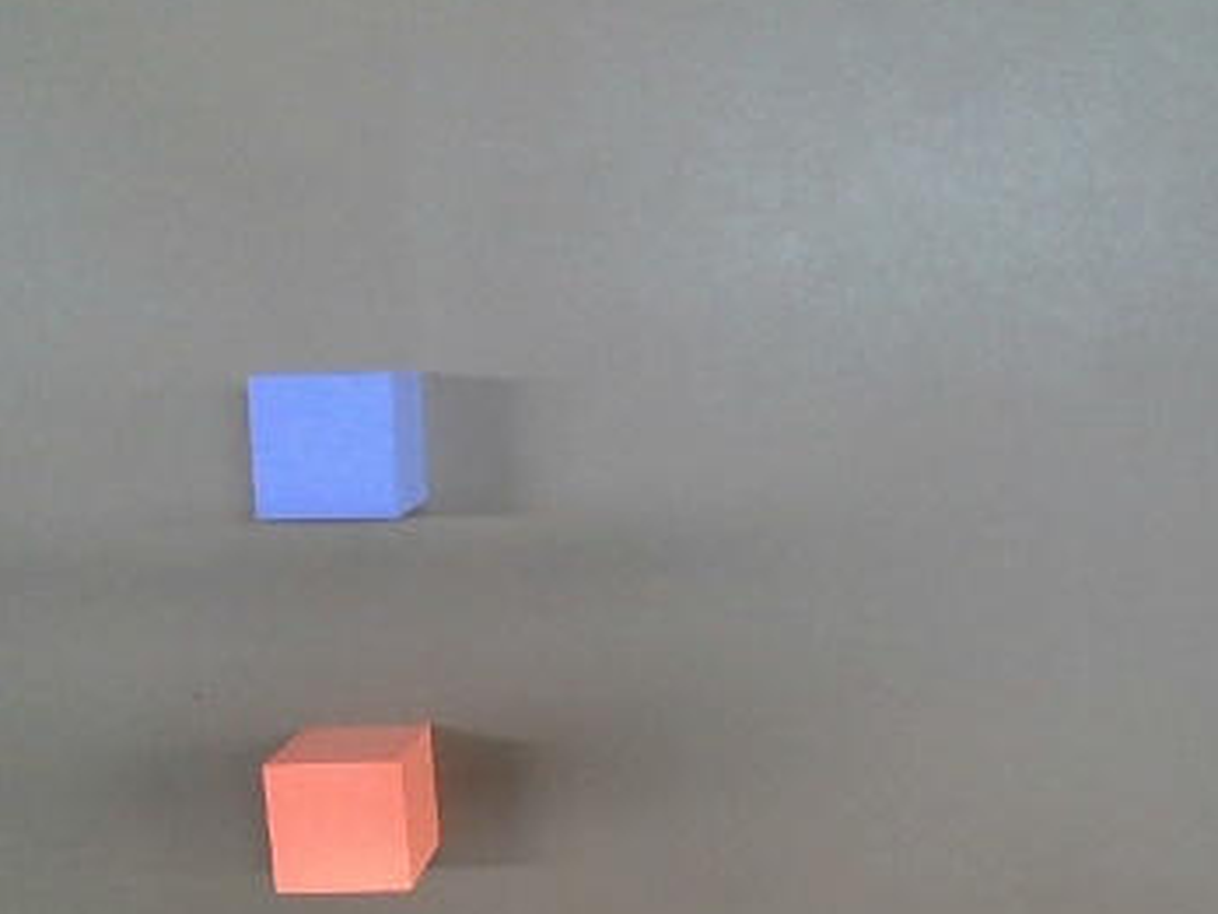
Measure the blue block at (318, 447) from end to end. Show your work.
Physical span ≈ 7.0 cm
Opposite edges: (254, 449), (422, 444)
Span in pixels = sqrt((422 - 254)^2 + (449 - 444)^2) = 168 px
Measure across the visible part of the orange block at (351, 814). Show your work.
Physical span ≈ 7.6 cm
Opposite edges: (351, 726), (351, 891)
Span in pixels = 891 - 726 = 165 px
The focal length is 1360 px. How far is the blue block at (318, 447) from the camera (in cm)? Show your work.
Distance = focal length * physical span / span in pixels = 1360 * 7.0 / 168 = 56.7 cm
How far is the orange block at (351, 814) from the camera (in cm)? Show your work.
Distance = focal length * physical span / span in pixels = 1360 * 7.6 / 165 = 62.6 cm
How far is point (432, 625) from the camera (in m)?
0.640
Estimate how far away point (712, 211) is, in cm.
59.7
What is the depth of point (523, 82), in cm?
59.0
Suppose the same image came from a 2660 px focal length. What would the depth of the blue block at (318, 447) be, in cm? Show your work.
Distance = focal length * physical span / span in pixels = 2660 * 7.0 / 168 = 110.8 cm
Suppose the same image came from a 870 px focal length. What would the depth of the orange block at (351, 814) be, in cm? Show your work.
Distance = focal length * physical span / span in pixels = 870 * 7.6 / 165 = 40.1 cm
